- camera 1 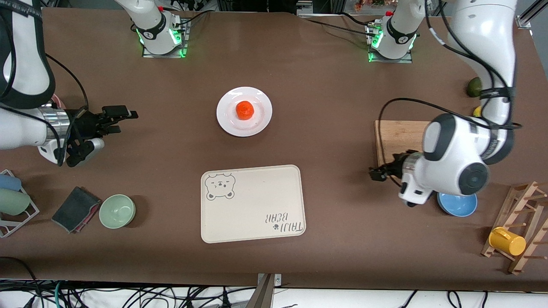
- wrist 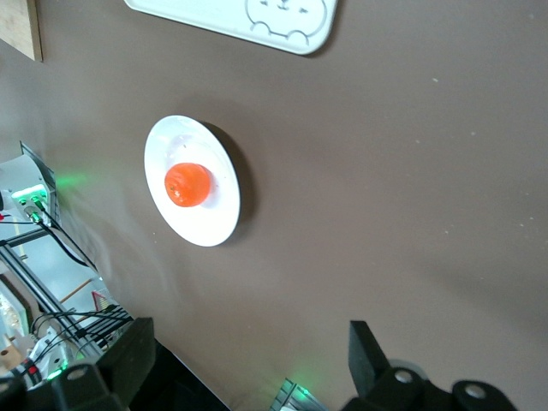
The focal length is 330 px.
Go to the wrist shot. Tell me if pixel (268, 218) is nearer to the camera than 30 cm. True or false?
false

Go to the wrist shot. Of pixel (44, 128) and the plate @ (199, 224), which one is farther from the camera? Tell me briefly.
Probably pixel (44, 128).

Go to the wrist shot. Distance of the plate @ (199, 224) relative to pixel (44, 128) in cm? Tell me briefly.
Approximately 59.6 cm.

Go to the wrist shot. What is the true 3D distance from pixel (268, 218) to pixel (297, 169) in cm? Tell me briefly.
Estimated: 10.1 cm.

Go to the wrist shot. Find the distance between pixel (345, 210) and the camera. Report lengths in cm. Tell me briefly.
43.6 cm or so.

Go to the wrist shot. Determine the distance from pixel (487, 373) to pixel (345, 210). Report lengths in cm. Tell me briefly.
Looks like 25.8 cm.

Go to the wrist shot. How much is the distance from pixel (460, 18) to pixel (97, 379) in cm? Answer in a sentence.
My estimate is 37.8 cm.

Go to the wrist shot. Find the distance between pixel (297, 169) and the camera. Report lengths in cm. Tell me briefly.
About 45.7 cm.

